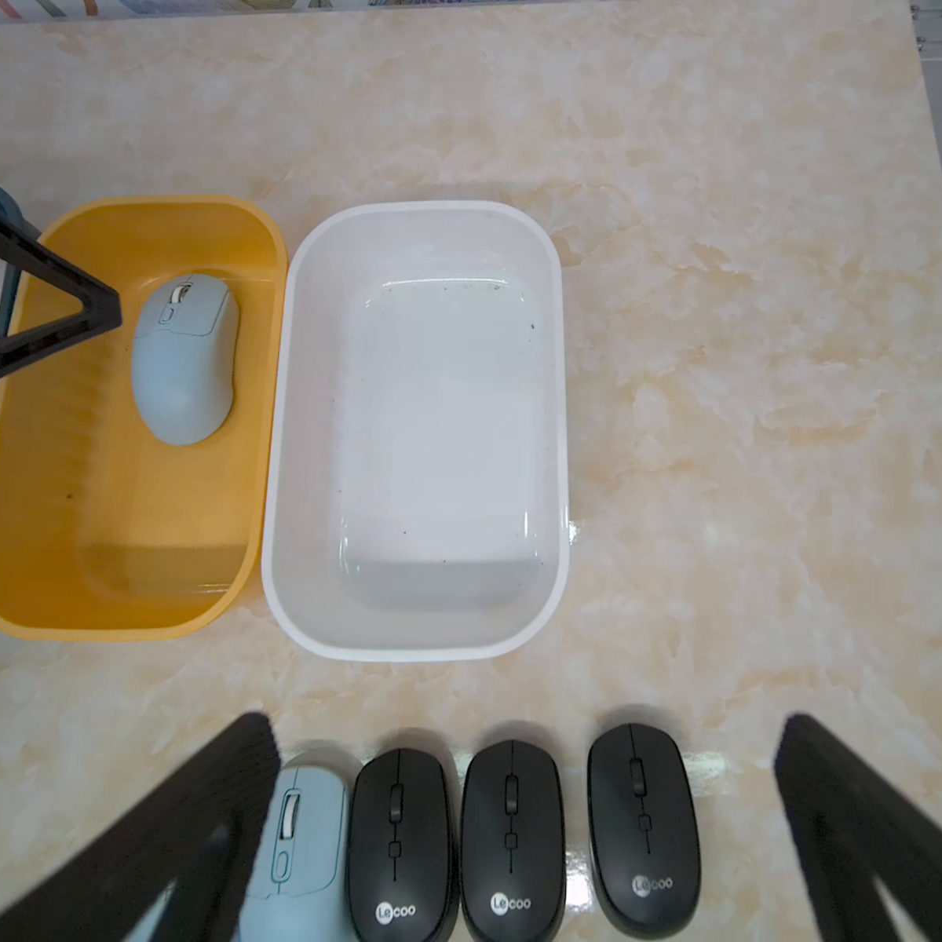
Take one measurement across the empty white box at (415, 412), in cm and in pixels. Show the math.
Real size ≈ 24.8 cm
Edges: (415, 201), (415, 662)
Apparent size = 662 - 201 = 461 px
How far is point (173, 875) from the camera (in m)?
0.071
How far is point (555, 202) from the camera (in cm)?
39.0
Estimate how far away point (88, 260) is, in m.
0.347
